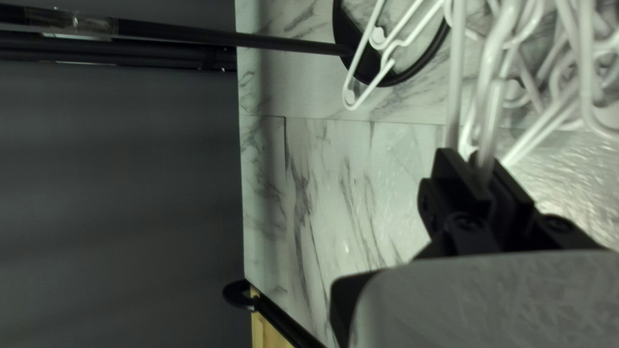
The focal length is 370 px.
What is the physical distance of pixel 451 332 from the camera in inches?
2.69

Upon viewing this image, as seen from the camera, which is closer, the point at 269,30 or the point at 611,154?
the point at 611,154

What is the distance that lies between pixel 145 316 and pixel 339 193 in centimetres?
50.6

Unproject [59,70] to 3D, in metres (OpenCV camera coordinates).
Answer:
(-0.405, -0.168, 0.615)

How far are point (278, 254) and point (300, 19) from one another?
13.62 inches

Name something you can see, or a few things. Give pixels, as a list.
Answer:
- white hanger (491, 69)

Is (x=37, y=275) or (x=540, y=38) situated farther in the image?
(x=37, y=275)

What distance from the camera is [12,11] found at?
23.3 centimetres

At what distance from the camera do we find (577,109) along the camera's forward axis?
23.0 centimetres

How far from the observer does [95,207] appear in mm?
660

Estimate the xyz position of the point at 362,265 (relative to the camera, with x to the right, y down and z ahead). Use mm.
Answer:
(61, 105, 431)

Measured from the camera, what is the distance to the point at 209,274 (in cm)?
77.9

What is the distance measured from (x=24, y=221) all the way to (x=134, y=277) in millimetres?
202

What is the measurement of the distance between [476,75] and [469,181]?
20.0cm

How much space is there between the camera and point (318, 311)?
517 mm

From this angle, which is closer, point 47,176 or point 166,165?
point 47,176

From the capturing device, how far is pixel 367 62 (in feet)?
1.266

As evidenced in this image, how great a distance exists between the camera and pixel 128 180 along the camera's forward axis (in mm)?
684
